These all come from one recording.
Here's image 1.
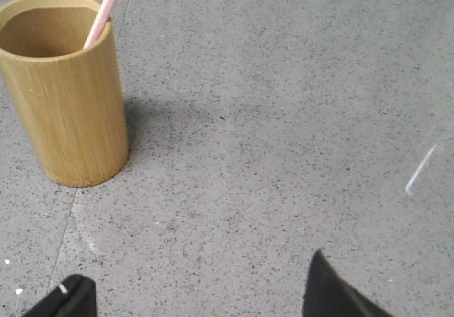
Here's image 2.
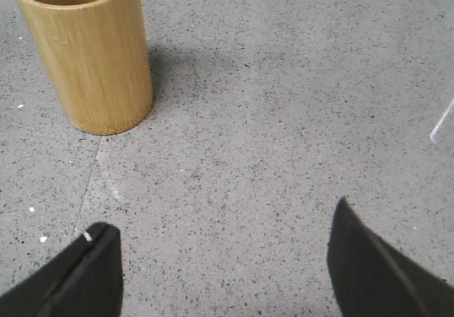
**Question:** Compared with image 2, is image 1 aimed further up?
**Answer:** yes

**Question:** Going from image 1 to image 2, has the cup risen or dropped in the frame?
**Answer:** risen

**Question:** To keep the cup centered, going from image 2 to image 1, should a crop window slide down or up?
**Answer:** down

